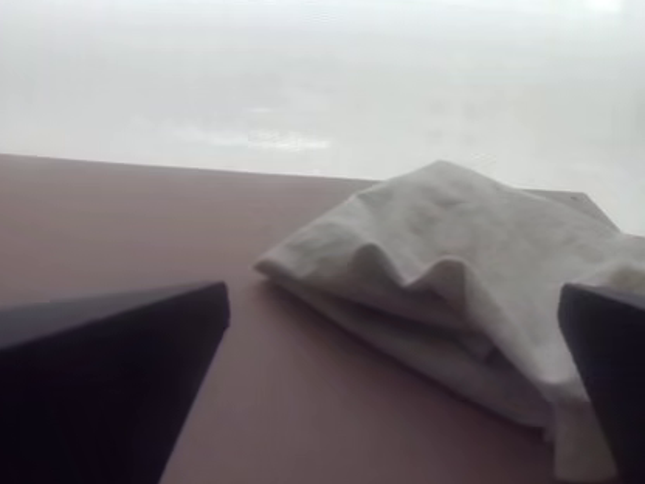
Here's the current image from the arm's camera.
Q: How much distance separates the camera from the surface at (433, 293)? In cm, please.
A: 29.5 cm
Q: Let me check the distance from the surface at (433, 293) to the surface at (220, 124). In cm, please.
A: 47.0 cm
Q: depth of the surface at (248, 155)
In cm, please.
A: 69.7 cm
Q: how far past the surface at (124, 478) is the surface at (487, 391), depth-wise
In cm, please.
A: 19.4 cm
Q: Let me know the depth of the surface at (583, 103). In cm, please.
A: 62.6 cm
